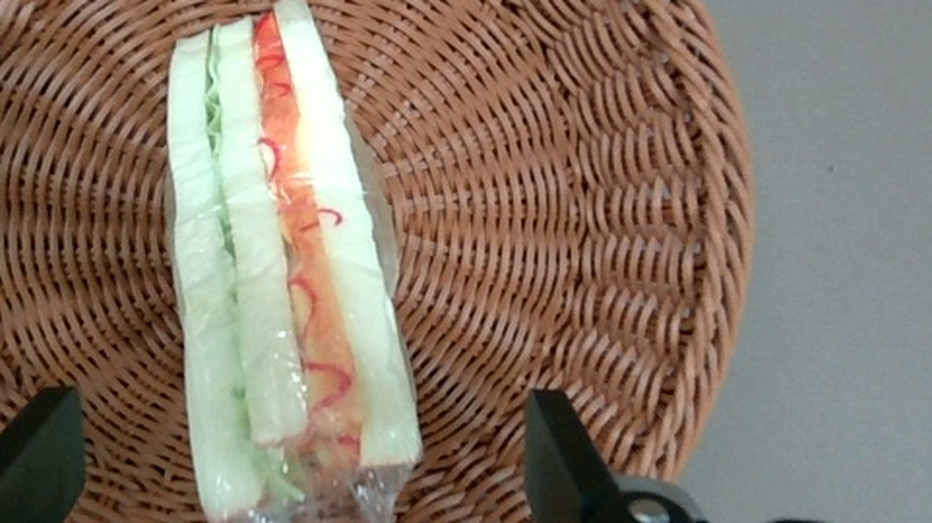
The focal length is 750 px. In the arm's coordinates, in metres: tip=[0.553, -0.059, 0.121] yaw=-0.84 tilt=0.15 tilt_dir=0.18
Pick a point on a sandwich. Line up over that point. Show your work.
Sandwich: pixel (287, 277)
Where the gripper would land: (309, 401)
Error right in the image: about -0.004 m
Error up in the image: about 0.025 m
Image right, in the arm's axes = (cos(yaw), sin(yaw)) = (cos(-0.84), sin(-0.84)) = (0.667, -0.745)
Image up, in the arm's axes = (-sin(yaw), cos(yaw)) = (0.745, 0.667)
Move = error right * image right + error up * image up = -0.004 * (0.667, -0.745) + 0.025 * (0.745, 0.667) = (0.016, 0.020) m
Goal = tip + move = (0.553, -0.059) + (0.016, 0.020) = (0.569, -0.039) m
Length of the move = sqrt(0.016^2 + 0.020^2) = 0.026 m
Lined up to begin with (within 0.02 m)? 0.026 >= 0.02, so no
